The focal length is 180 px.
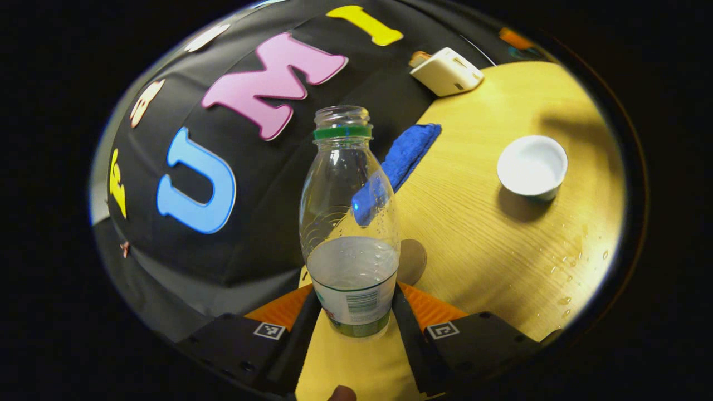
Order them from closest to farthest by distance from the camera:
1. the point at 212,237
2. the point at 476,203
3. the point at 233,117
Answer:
the point at 476,203
the point at 233,117
the point at 212,237

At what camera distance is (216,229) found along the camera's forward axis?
1.377ft

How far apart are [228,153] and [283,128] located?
16.8cm

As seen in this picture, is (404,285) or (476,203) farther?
(476,203)

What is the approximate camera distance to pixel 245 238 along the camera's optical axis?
47.5cm

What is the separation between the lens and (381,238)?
0.301 feet

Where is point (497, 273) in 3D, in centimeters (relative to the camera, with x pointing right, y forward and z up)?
(11.9, 11.0, -6.8)

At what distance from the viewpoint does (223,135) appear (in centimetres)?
33.4

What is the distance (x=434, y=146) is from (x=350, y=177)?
0.358 m

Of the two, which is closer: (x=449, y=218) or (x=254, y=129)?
(x=449, y=218)

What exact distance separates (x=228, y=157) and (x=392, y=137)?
47.9 cm

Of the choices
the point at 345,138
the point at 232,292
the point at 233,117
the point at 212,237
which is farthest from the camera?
the point at 232,292

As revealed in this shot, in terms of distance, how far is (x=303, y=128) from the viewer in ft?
1.346

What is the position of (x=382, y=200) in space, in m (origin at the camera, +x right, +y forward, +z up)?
(0.011, 0.091, 0.002)

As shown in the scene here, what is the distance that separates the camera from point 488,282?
4.44 inches

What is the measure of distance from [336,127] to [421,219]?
20.8 centimetres

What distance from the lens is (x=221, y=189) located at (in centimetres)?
38.6

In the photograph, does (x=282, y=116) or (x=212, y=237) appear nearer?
(x=282, y=116)

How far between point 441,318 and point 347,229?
80 mm

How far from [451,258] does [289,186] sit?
1.433 feet

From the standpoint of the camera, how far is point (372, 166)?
0.090m

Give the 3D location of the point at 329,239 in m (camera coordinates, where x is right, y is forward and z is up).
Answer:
(-0.015, 0.088, -0.020)

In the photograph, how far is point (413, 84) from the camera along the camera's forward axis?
45.4cm
